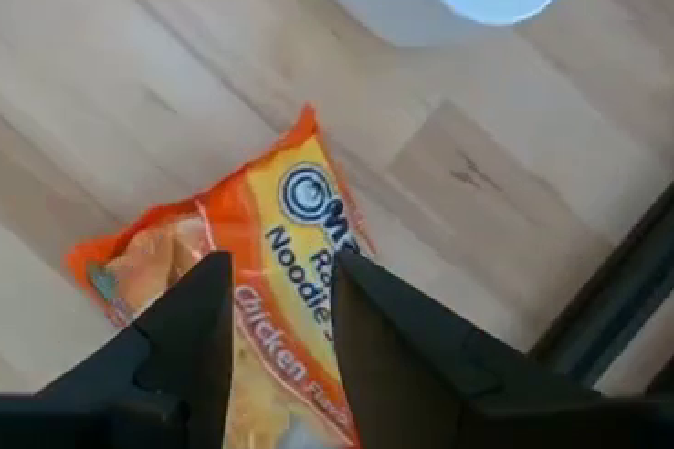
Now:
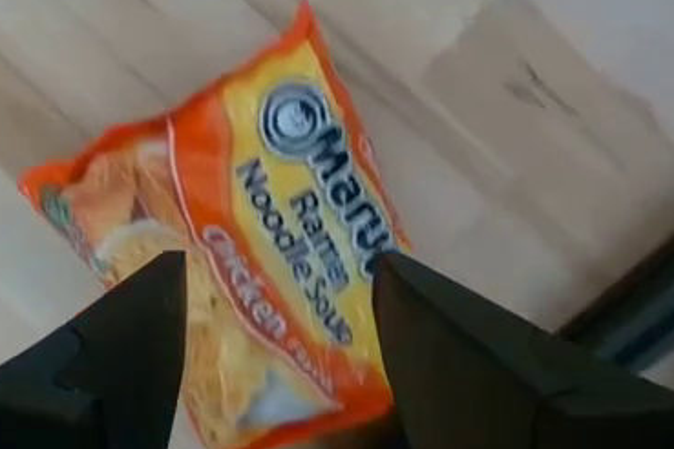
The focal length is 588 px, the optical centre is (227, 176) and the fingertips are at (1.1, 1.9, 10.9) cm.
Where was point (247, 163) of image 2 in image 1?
[273, 229]
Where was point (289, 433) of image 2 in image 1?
out of view
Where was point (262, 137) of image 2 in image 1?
[283, 208]
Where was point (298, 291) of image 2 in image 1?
[318, 334]
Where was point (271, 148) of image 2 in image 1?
[292, 216]
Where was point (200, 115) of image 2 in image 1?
[227, 195]
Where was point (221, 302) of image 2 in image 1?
[249, 353]
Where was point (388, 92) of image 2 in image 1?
[364, 178]
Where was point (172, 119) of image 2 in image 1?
[202, 201]
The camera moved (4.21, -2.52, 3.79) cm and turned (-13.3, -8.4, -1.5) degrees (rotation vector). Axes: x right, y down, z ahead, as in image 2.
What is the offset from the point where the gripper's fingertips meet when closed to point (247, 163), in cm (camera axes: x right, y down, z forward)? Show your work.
Same point in image 1: (273, 229)
Lens distortion: small
Without the rotation = (273, 229) rotated by (13.3, 8.4, 1.5) degrees = (363, 94)
Shift in x = 363 - 247 = 116 px
Pixels from centre = 363 - 227 = 136 px
Depth = (focal length * move right - pixels from centre * move ahead) / shift = (588 * 4.21 - 136 * 3.79) / 116 = (2475.48 - 515.44) / 116 = 1960.04 / 116 = 16.9 cm
Right of the camera = (x - centre x) * depth / focal length = (247 - 227) * 16.9 / 588 = 0.6 cm
Down from the camera = (y - centre y) * depth / focal length = (163 - 176) * 16.9 / 588 = -0.4 cm
From the fingertips = (right, down, depth) - fingertips = (0.6, -0.4, 16.9) - (1.1, 1.9, 10.9) = (-0.5, -2.3, 6.0) cm
Is that point where the fingertips would close? no
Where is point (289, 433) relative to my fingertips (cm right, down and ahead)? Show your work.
Same point in image 1: out of view, so can't triangulate
Depth ~ 20.2 cm
Right of the camera = (x - centre x) * depth / focal length = (289 - 227) * 20.2 / 588 = 2.1 cm
Down from the camera = (y - centre y) * depth / focal length = (433 - 176) * 20.2 / 588 = 8.8 cm
From the fingertips = (right, down, depth) - fingertips = (2.1, 8.8, 20.2) - (1.1, 1.9, 10.9) = (1.0, 6.9, 9.3) cm
Is that point where the fingertips would close? no
